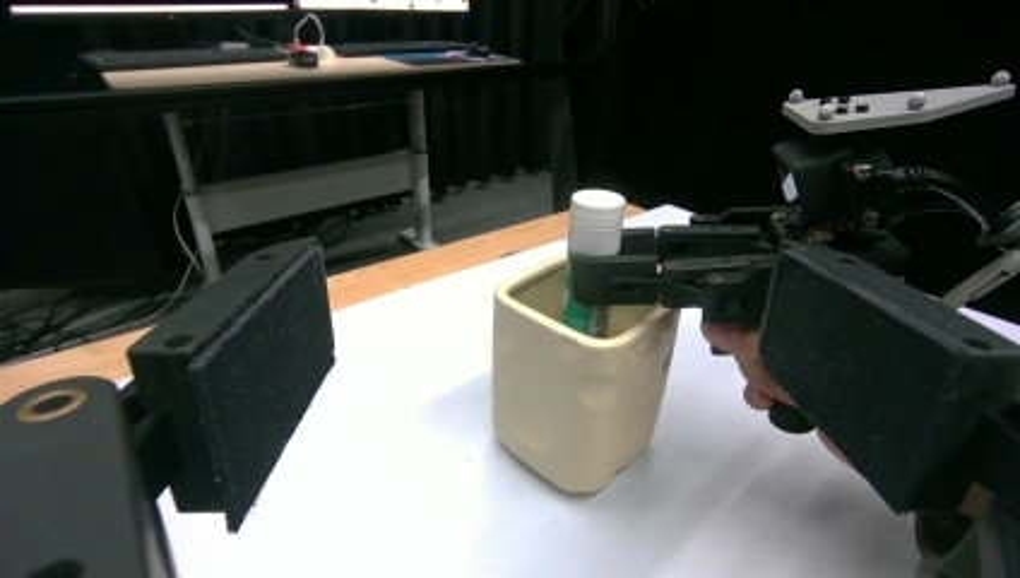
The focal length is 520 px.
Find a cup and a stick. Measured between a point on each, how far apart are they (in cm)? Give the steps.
Cup: at (578, 398), depth ≈ 25.3 cm
Stick: at (595, 234), depth ≈ 25.9 cm
Gap in the image plane ≈ 8.0 cm
Depth gap = 25.9 - 25.3 = 0.6 cm
Straight-line distance = √(gap in the image plane² + depth gap²) = √(8.0² + 0.6²) = 8.0 cm
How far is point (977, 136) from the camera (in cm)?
86.5
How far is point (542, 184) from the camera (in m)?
2.786
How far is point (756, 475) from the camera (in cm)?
30.9
